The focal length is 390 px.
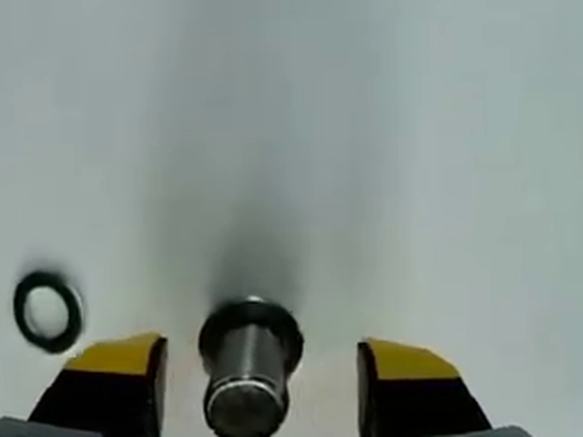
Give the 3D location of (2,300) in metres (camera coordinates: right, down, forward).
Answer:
(-0.117, 0.038, 0.129)

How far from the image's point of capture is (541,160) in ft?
0.487

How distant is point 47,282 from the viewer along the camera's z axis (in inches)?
5.16

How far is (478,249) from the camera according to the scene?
14.4 cm

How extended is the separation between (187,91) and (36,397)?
0.469ft

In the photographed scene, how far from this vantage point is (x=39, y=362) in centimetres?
12.9

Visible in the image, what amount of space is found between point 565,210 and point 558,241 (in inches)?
0.58

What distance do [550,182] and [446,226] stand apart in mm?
59

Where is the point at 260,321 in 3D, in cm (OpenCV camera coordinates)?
(-1.0, 3.4, 12.7)

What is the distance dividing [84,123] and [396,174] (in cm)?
12.2

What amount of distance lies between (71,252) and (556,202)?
0.668ft

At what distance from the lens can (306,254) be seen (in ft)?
0.456

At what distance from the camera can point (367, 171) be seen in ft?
0.467

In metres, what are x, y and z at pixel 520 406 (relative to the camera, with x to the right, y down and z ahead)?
(0.106, 0.087, 0.142)

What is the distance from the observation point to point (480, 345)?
0.466 feet

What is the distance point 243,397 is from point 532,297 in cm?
13.0

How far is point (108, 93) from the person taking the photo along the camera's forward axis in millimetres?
137

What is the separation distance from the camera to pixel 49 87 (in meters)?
0.135
